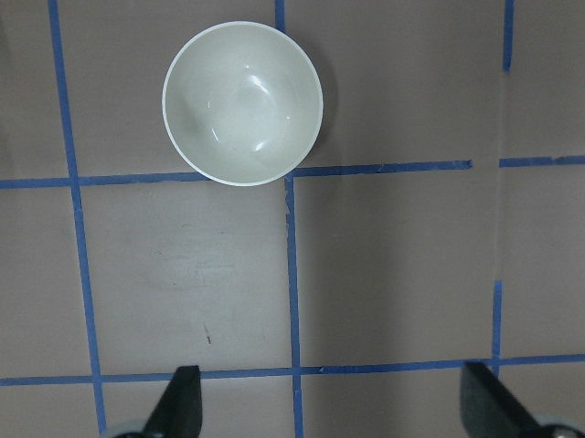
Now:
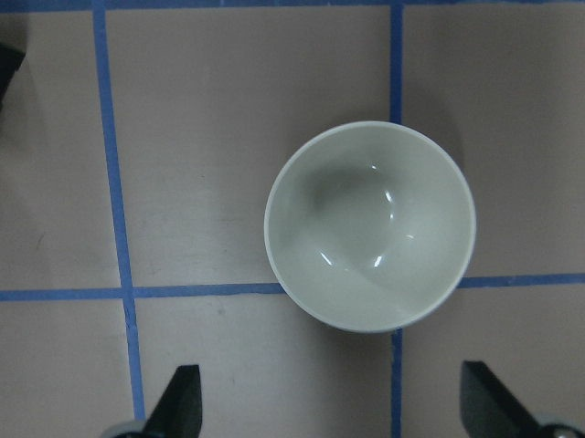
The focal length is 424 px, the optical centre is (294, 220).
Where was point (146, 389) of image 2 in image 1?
[90, 260]
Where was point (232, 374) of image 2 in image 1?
[159, 249]
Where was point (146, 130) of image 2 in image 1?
[86, 50]
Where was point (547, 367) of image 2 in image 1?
[414, 241]
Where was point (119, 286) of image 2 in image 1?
[67, 176]
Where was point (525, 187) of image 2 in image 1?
[382, 91]
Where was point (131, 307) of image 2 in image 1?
[77, 193]
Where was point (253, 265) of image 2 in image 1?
[172, 157]
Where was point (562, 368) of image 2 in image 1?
[426, 242]
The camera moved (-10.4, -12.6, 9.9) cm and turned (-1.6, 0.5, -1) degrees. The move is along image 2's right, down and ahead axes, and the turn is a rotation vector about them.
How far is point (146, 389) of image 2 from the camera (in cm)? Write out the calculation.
Same point in image 1: (90, 260)
Lens distortion: small
Corrected for the turn = (90, 260) rotated by (1.6, -0.5, 1) degrees = (85, 245)
Shift in y = 245 - 389 = -144 px
Pixels from centre = 245 - 220 = 25 px
Depth = (focal length * move down - pixels from centre * move ahead) / shift = (424 * (-12.6) - 25 * 9.9) / (-144) = (-5342.4 - 247.5) / (-144) = -5589.9 / (-144) = 38.8 cm
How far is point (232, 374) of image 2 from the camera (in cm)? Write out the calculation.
Same point in image 1: (159, 249)
Lens distortion: small
Corrected for the turn = (159, 249) rotated by (1.6, -0.5, 1) degrees = (155, 235)
Shift in y = 235 - 374 = -139 px
Pixels from centre = 235 - 220 = 15 px
Depth = (focal length * move down - pixels from centre * move ahead) / shift = (424 * (-12.6) - 15 * 9.9) / (-139) = (-5342.4 - 148.5) / (-139) = -5490.9 / (-139) = 39.5 cm
